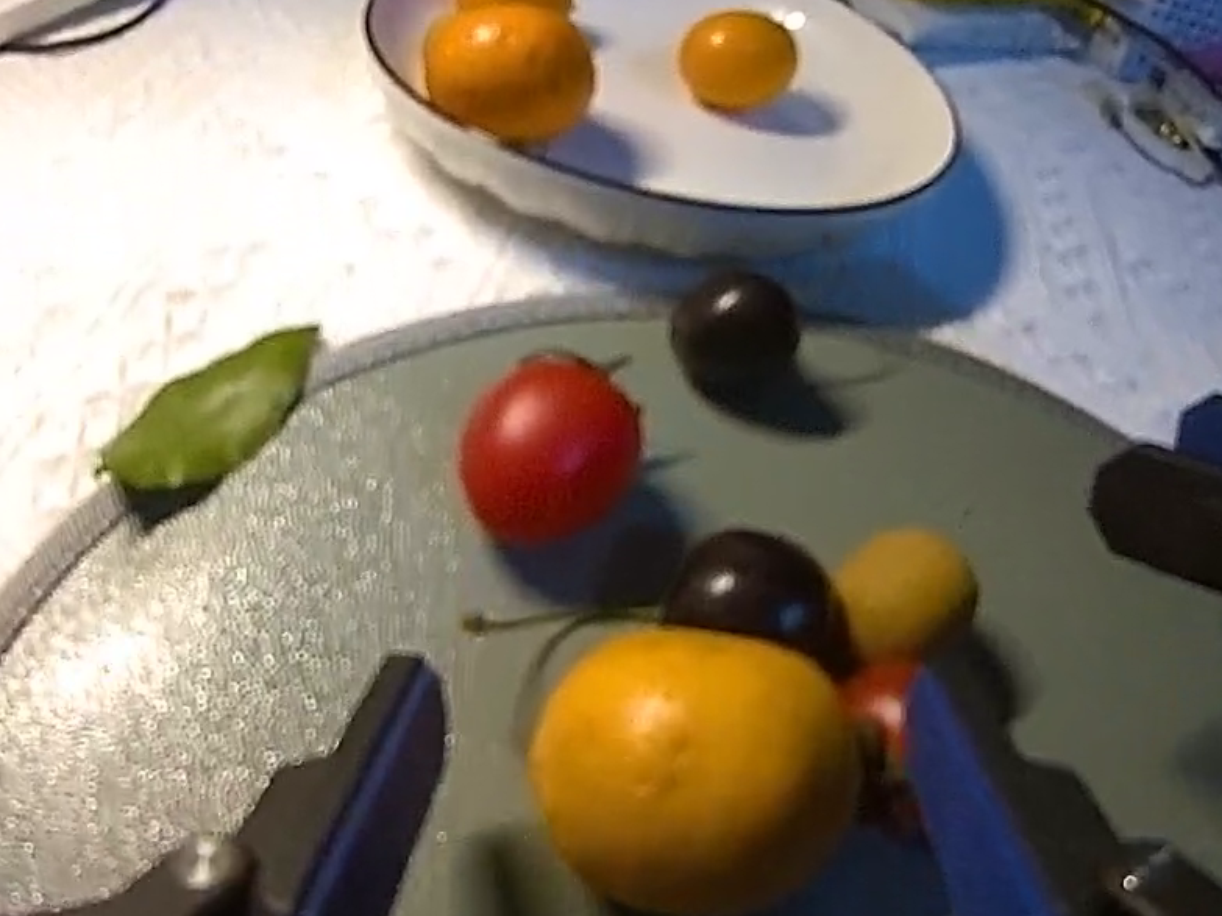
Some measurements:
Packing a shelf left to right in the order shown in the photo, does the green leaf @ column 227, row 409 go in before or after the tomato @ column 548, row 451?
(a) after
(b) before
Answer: b
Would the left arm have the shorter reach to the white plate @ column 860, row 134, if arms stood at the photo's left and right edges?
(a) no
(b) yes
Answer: a
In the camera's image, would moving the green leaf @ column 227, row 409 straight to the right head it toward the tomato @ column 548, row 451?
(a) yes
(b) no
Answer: a
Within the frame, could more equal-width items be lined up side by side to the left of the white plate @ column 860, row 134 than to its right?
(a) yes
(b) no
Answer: a
